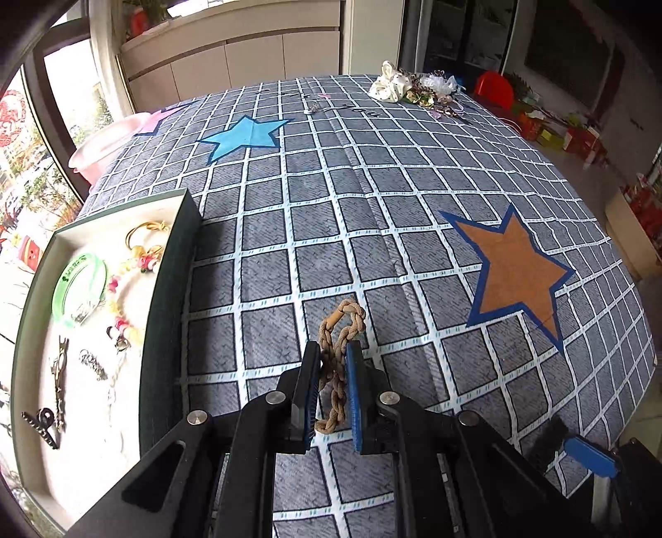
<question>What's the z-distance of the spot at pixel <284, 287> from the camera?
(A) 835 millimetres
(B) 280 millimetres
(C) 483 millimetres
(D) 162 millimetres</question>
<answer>D</answer>
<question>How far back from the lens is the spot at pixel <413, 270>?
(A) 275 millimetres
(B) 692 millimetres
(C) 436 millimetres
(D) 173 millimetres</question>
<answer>D</answer>
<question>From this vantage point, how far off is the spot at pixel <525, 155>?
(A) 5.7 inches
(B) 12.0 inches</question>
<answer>B</answer>
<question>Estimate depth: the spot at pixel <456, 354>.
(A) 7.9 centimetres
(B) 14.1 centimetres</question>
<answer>B</answer>
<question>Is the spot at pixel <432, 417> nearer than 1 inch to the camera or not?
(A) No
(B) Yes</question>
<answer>A</answer>
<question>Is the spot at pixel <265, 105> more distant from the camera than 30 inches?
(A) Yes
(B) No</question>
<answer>B</answer>
